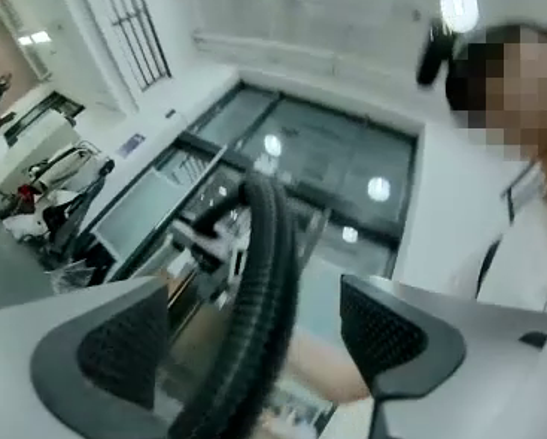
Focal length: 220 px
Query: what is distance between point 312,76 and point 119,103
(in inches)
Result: Looks like 139.1 in.
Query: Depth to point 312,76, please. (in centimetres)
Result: Roughly 359.0 cm from the viewpoint.
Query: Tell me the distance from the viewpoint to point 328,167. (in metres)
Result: About 3.240 m.
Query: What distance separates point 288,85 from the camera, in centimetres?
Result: The camera is 374.2 cm from point 288,85.
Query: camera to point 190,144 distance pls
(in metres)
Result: Close to 3.271 m.
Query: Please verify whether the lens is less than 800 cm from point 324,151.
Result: yes
